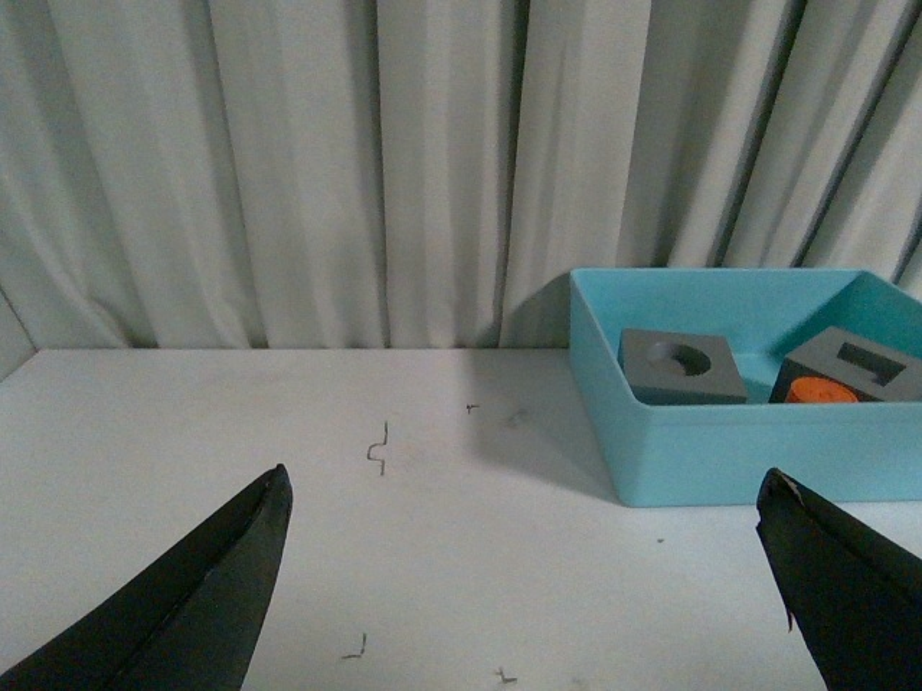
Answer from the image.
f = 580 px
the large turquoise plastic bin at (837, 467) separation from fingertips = 0.423m
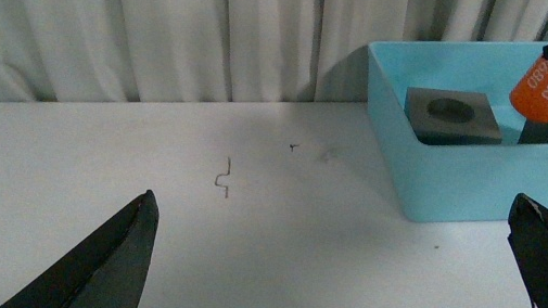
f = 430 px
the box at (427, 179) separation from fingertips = 0.327m
